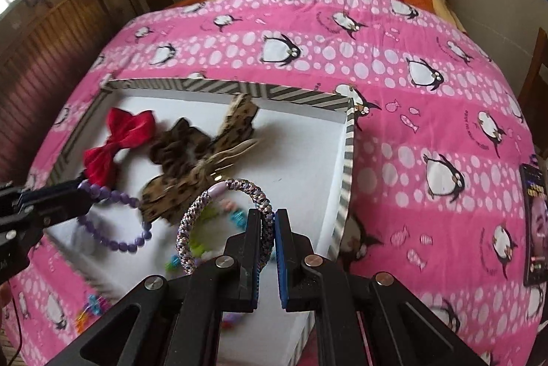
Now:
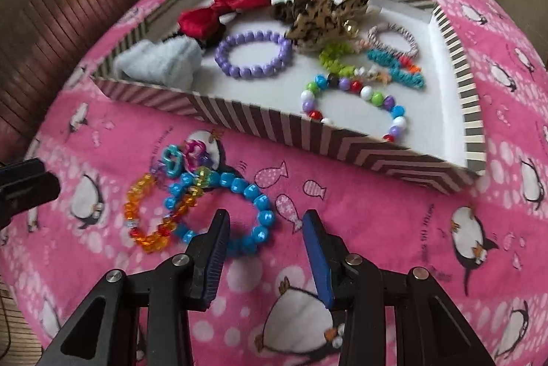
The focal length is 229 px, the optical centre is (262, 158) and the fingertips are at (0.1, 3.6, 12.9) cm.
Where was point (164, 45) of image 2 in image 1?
[65, 223]
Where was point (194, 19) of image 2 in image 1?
[92, 163]
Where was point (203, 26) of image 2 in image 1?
[99, 172]
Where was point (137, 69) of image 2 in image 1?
[58, 237]
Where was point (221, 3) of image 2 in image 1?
[113, 139]
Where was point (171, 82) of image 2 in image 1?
[77, 251]
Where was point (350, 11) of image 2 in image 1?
[220, 154]
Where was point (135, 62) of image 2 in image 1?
[55, 233]
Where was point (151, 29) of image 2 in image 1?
[70, 160]
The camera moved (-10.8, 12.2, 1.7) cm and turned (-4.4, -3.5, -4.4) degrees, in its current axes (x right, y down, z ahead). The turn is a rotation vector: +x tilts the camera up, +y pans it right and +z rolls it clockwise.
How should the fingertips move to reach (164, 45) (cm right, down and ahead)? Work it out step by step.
Same point in image 1: (65, 223)
Lens distortion: too large to triangulate
Depth ≈ 16.4 cm
Right of the camera ≈ -8.2 cm
Down from the camera ≈ -9.5 cm
Offset = (right, down, depth) - fingertips = (-8.2, -9.5, 16.4) - (0.1, 3.6, 12.9) = (-8.3, -13.1, 3.5) cm
Between the fingers? no
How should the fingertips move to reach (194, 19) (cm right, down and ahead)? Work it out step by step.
Same point in image 1: (92, 163)
Lens distortion: too large to triangulate
Depth ≈ 20.0 cm
Right of the camera ≈ -7.0 cm
Down from the camera ≈ -14.4 cm
Offset = (right, down, depth) - fingertips = (-7.0, -14.4, 20.0) - (0.1, 3.6, 12.9) = (-7.1, -18.0, 7.1) cm
Between the fingers? no
